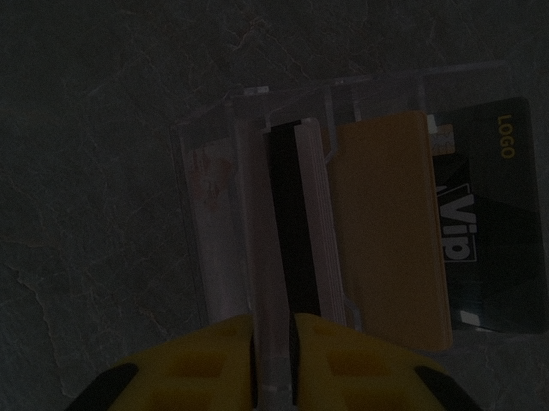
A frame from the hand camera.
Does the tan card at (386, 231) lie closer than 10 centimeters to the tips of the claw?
yep
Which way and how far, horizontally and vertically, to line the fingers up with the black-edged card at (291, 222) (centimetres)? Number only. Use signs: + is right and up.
[0.6, 1.8]
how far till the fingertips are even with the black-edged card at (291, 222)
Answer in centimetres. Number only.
3.0
